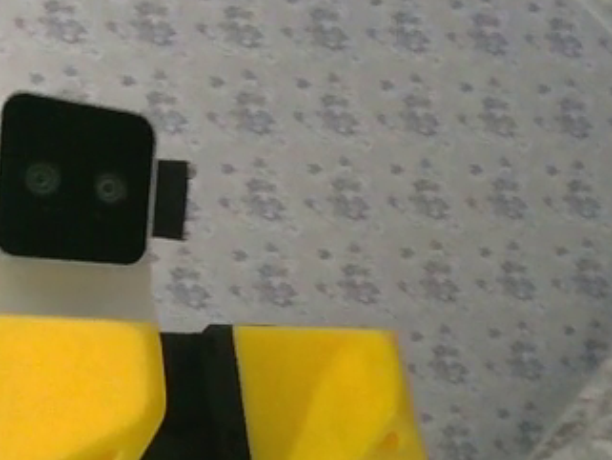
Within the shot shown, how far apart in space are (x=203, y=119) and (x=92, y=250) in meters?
0.57

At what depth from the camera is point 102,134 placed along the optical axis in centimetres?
19.7

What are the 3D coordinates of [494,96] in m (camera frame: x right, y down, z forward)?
(0.199, -0.140, 0.808)

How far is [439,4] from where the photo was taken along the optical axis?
0.80 m

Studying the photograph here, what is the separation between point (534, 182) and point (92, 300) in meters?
0.69

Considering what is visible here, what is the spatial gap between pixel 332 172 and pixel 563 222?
0.26 meters

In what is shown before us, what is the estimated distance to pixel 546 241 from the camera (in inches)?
31.97

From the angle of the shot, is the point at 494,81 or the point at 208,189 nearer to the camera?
the point at 208,189

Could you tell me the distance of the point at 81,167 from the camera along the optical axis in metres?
0.19

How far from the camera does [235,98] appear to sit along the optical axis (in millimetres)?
755

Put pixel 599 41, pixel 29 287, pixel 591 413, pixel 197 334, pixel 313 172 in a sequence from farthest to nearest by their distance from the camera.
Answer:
pixel 599 41, pixel 313 172, pixel 591 413, pixel 197 334, pixel 29 287

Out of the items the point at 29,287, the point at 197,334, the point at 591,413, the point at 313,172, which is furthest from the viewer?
the point at 313,172

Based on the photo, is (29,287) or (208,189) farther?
(208,189)

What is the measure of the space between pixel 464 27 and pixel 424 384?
0.38 metres

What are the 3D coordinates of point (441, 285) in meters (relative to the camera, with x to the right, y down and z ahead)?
(0.142, 0.059, 0.786)

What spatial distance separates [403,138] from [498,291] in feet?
0.63

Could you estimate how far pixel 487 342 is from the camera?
2.601 ft

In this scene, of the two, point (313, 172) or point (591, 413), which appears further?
point (313, 172)

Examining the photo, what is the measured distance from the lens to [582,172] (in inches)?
32.44

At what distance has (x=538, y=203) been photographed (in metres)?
0.81

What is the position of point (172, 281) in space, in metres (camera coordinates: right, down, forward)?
(-0.132, 0.052, 0.733)

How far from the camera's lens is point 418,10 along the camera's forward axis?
79.7 centimetres
